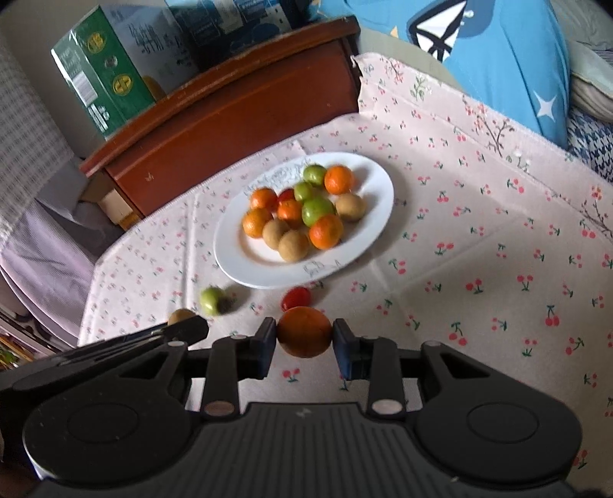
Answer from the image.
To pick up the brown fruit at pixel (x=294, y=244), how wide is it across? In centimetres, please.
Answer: Somewhere near 2.8 cm.
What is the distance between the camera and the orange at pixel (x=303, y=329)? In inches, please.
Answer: About 5.2 in from the camera.
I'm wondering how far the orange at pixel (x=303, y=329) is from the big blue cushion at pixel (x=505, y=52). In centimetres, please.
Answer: I'd say 23.7 cm.
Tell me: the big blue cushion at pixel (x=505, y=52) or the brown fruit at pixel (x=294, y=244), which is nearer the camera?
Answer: The big blue cushion is closer.
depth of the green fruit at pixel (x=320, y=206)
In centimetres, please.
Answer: Around 26.8 cm.
